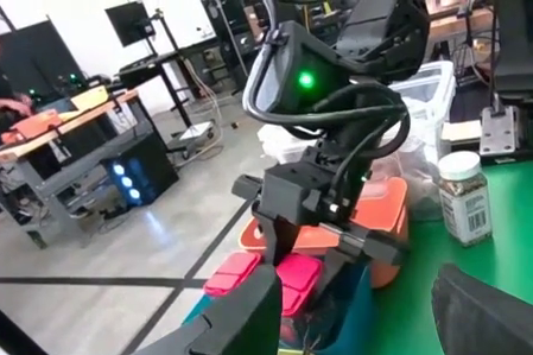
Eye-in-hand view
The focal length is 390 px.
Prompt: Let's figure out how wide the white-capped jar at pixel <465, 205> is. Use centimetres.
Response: 5.1 cm.

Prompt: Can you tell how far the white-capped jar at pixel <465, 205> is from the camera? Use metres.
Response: 0.438 m.

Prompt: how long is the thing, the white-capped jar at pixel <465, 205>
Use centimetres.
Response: 11.2 cm.

